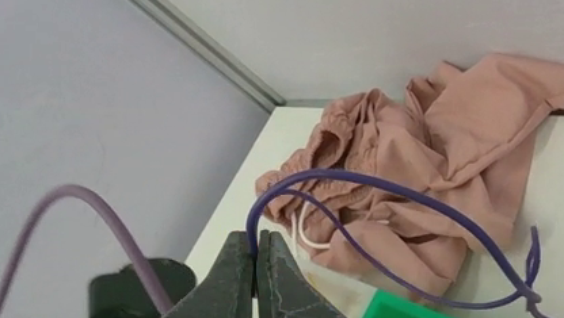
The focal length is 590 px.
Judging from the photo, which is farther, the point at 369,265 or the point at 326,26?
the point at 326,26

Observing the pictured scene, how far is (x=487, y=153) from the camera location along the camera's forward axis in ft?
1.792

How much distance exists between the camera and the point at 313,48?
0.770 meters

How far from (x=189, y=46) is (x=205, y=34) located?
3.2cm

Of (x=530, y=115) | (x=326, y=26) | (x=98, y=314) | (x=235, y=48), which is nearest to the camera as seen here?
(x=98, y=314)

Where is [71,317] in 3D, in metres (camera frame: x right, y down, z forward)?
(-0.314, 0.236, 0.854)

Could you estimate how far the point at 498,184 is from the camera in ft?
1.775

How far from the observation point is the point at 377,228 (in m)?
0.557

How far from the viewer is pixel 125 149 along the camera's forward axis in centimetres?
88.0

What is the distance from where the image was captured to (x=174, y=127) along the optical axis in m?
0.923

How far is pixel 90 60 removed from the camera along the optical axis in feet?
2.756

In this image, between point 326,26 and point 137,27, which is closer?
point 326,26

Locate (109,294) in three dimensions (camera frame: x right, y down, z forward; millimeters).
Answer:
(-108, 85, 360)

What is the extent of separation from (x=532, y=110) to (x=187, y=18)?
532mm

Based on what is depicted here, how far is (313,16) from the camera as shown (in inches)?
27.50

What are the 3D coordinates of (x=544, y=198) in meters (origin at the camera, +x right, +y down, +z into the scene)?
(0.231, 0.035, 0.523)

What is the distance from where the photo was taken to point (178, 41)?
91.1cm

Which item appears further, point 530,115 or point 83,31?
point 83,31

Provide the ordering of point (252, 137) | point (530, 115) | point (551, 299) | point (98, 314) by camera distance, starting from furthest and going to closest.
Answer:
point (252, 137)
point (530, 115)
point (551, 299)
point (98, 314)

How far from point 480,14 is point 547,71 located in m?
0.080

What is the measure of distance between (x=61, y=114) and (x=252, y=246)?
2.505 ft

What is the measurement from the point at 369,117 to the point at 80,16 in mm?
448

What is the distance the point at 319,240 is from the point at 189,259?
12.58 inches
